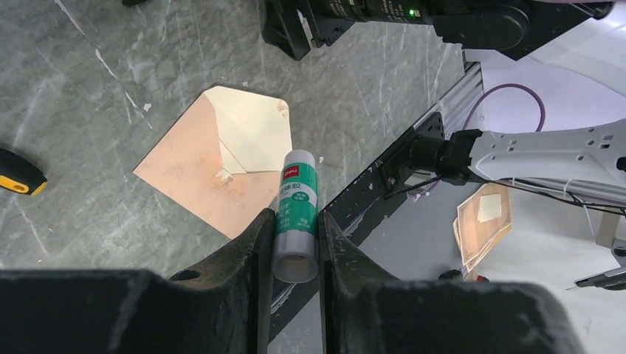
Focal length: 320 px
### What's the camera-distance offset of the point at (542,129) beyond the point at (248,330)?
Along the optical axis, the point at (542,129) is offset behind the point at (248,330) by 63cm.

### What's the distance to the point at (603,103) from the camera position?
The point at (603,103) is at a depth of 60cm.

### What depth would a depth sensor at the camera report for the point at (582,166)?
The point at (582,166) sits 36cm from the camera.

